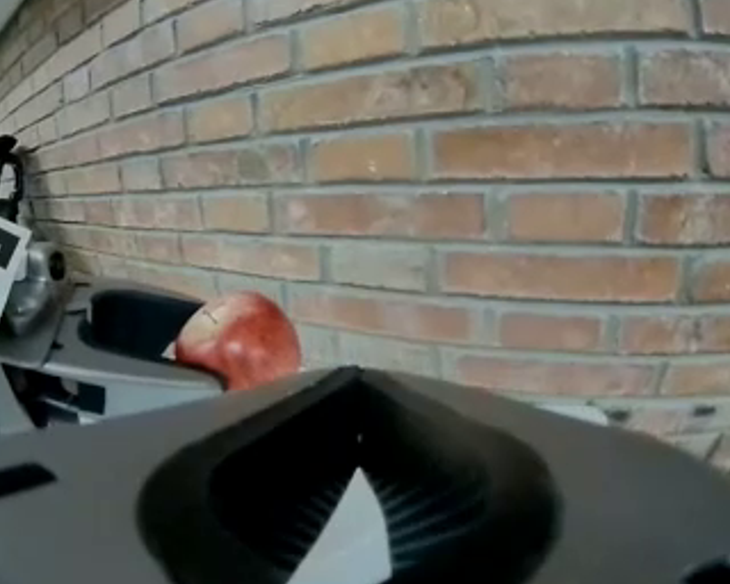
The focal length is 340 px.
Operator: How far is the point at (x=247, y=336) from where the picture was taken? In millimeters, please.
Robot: Approx. 200 millimeters.
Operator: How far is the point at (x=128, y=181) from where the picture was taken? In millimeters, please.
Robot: Approx. 454 millimeters.
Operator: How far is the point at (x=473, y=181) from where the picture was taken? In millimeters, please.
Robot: Approx. 280 millimeters.
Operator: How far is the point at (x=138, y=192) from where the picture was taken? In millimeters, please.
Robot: Approx. 458 millimeters.
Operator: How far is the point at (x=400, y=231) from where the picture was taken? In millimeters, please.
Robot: Approx. 330 millimeters.
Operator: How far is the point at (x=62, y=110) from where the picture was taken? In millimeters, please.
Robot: Approx. 463 millimeters.
